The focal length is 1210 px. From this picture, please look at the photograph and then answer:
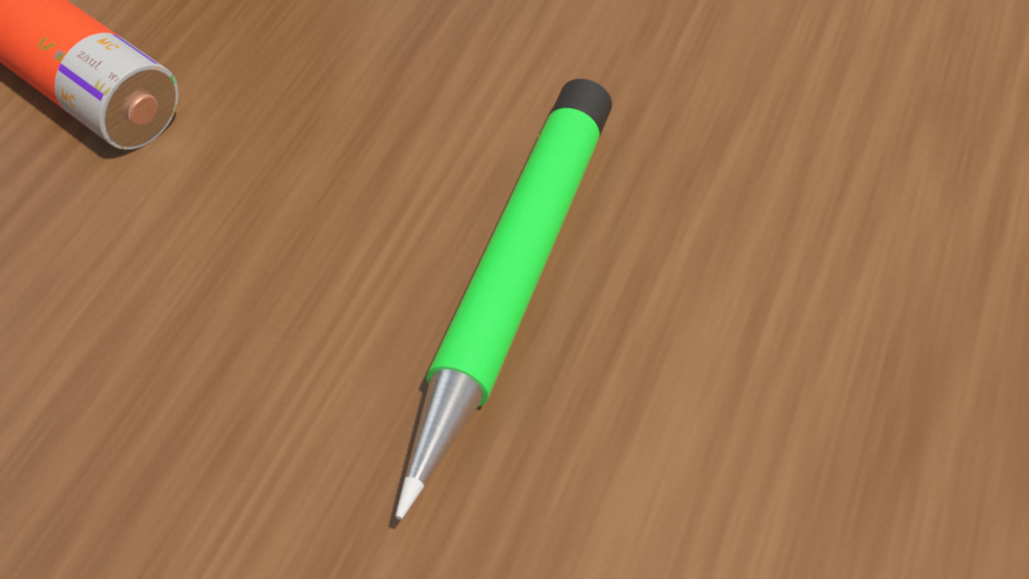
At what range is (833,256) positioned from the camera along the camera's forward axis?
25.8cm

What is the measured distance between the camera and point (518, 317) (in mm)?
237

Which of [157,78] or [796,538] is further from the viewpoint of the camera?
[157,78]

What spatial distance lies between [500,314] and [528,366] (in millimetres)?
13

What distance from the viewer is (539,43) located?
0.985ft

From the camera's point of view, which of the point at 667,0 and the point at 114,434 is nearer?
the point at 114,434

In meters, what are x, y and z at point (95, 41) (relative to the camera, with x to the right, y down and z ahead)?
(-0.093, -0.055, 0.267)

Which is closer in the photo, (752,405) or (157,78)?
(752,405)

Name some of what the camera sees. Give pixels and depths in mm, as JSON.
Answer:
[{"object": "battery", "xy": [87, 70], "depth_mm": 263}]

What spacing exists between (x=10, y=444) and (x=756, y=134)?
0.567ft

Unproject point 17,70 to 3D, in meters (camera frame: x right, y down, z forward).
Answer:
(-0.114, -0.050, 0.277)

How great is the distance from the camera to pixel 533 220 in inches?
9.73

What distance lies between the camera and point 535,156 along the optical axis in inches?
10.23

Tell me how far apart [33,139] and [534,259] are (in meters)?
0.12

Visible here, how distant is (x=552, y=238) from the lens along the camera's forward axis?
0.819 ft

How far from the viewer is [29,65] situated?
0.27 metres

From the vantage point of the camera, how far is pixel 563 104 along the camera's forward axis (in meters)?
0.27
